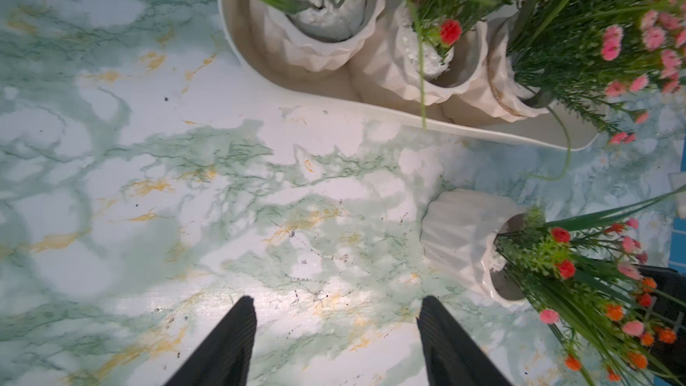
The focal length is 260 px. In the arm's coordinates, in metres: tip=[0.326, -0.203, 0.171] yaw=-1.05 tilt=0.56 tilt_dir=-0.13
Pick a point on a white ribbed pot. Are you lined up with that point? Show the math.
White ribbed pot: pixel (381, 65)
Going straight down, the gripper lands at: (271, 215)
Error right in the picture: about 0.074 m
Error up in the picture: about 0.115 m
Picture right, in the arm's axes = (cos(yaw), sin(yaw)) = (cos(-1.05), sin(-1.05)) = (0.498, -0.867)
Picture up, in the arm's axes = (-sin(yaw), cos(yaw)) = (0.867, 0.498)
Move = error right * picture right + error up * picture up = 0.074 * (0.498, -0.867) + 0.115 * (0.867, 0.498) = (0.137, -0.007) m
Target = tip + move = (0.326, -0.203) + (0.137, -0.007) = (0.463, -0.210) m
Length of the move = sqrt(0.137^2 + (-0.007)^2) = 0.137 m
Lined up (within 0.02 m)? 0.137 >= 0.02, so no
